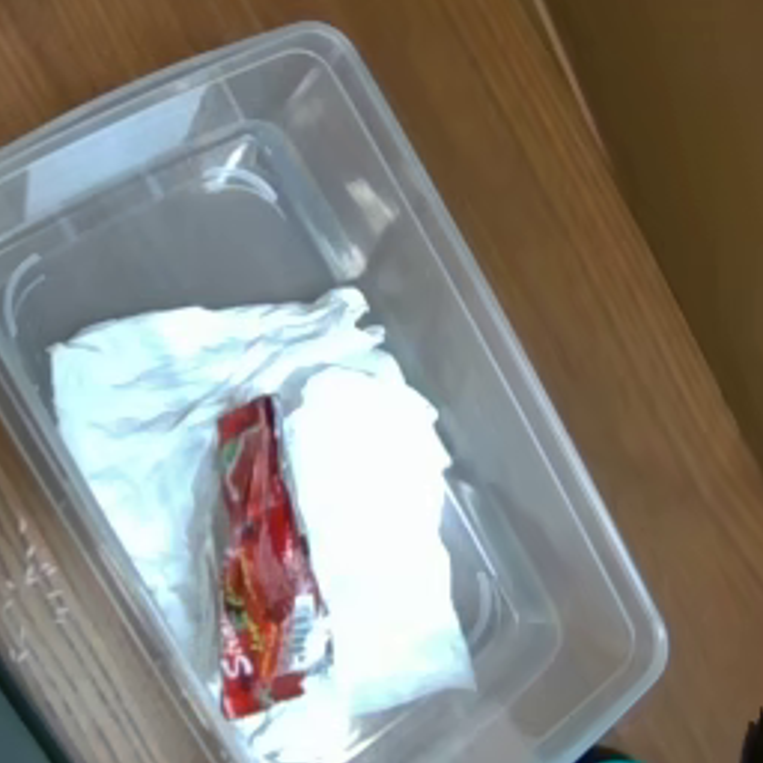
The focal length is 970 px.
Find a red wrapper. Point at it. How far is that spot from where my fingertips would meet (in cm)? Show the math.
Where the fingertips would meet: at (279, 742), depth: about 9.5 cm
Red wrapper: at (272, 618), depth: about 41.2 cm
Forward = object depth - fingertip depth = 41.2 - 9.5 = 31.7 cm
Right of the fingertips: about -0.6 cm
Down from the fingertips: about 5.9 cm
Distance = sqrt(forward^2 + right^2 + down^2) = sqrt(31.7^2 + (-0.6)^2 + 5.9^2) = 32.2 cm
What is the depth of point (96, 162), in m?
0.402
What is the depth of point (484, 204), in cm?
53.0
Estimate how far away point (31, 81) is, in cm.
45.5
